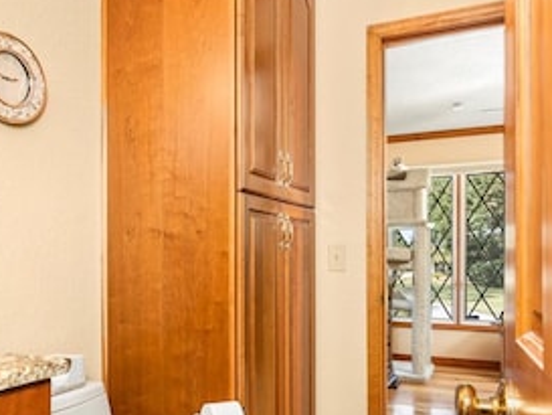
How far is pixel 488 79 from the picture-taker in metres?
3.91

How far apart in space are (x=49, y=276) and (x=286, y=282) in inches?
34.1

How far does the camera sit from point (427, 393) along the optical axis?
13.6ft

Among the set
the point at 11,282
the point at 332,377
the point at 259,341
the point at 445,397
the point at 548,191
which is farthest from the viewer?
the point at 445,397

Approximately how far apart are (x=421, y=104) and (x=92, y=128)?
3226mm

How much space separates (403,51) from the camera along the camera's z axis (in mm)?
3358

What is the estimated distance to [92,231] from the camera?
1859mm

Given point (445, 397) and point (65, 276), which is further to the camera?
point (445, 397)

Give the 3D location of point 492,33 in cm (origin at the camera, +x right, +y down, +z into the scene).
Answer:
(121, -96, 313)

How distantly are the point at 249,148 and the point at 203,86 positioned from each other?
26 centimetres

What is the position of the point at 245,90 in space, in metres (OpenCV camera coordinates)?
(-0.10, -0.38, 1.78)

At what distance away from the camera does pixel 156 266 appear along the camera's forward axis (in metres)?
1.78

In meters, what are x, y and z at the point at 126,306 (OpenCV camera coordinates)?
(-0.53, 0.35, 1.82)

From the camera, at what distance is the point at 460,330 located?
5292mm

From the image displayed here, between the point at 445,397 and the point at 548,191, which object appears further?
the point at 445,397

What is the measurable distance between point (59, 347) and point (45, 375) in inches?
31.7

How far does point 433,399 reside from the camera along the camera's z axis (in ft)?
12.9

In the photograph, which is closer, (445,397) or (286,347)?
(286,347)

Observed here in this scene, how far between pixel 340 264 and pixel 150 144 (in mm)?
988

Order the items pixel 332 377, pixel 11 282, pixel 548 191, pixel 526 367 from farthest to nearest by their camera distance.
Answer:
pixel 332 377, pixel 11 282, pixel 526 367, pixel 548 191

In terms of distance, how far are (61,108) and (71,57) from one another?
0.19 m

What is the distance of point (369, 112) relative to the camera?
2342mm

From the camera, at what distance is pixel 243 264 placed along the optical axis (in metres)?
1.71
